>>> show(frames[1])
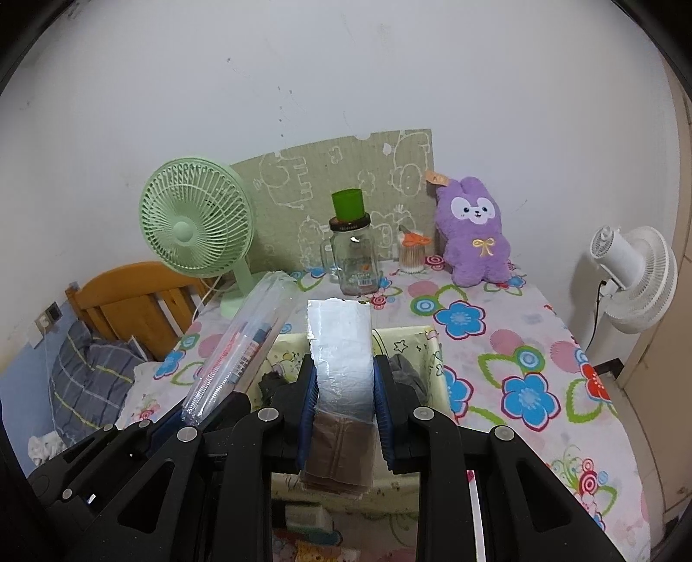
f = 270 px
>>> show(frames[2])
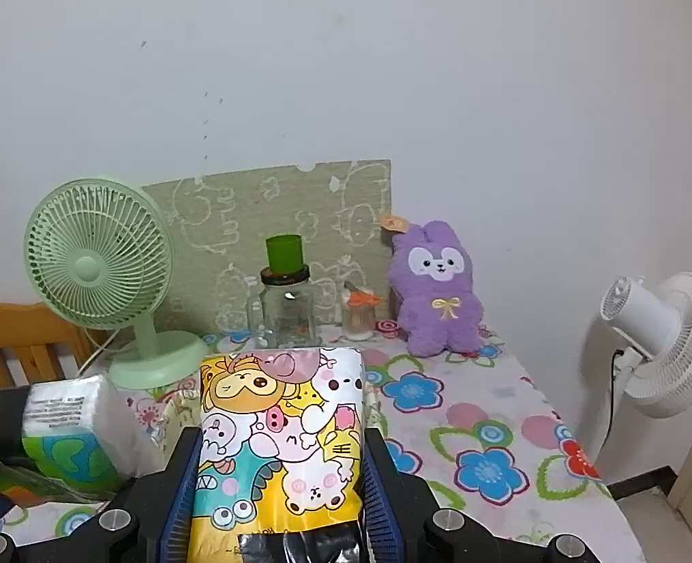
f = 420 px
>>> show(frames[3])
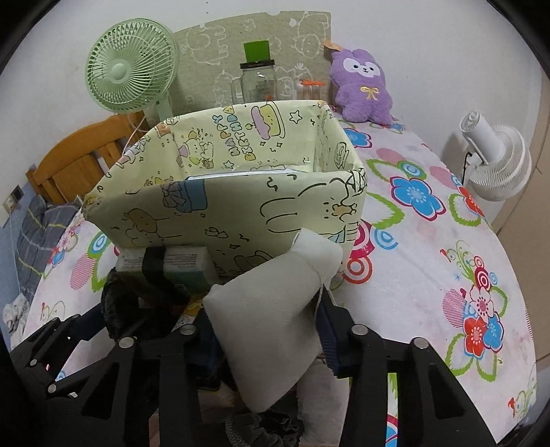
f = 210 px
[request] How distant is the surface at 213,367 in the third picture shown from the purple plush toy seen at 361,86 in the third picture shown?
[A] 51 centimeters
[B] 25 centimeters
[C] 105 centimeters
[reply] [A] 51 centimeters
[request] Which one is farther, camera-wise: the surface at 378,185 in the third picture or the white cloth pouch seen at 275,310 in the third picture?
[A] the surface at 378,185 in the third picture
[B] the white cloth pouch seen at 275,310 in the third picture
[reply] [A] the surface at 378,185 in the third picture
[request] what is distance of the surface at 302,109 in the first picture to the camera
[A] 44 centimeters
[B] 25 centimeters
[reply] [A] 44 centimeters
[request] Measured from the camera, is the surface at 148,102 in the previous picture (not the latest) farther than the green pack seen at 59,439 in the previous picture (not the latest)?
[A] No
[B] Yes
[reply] [B] Yes
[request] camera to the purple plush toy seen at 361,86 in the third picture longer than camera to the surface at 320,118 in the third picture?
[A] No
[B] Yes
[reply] [B] Yes
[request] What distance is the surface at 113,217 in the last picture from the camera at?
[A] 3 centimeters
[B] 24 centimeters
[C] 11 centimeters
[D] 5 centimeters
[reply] [C] 11 centimeters
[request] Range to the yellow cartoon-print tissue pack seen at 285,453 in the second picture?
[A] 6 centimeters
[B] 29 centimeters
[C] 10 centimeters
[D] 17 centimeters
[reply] [C] 10 centimeters
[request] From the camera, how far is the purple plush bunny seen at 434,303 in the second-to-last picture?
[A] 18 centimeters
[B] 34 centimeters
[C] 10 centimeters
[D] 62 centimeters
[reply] [D] 62 centimeters
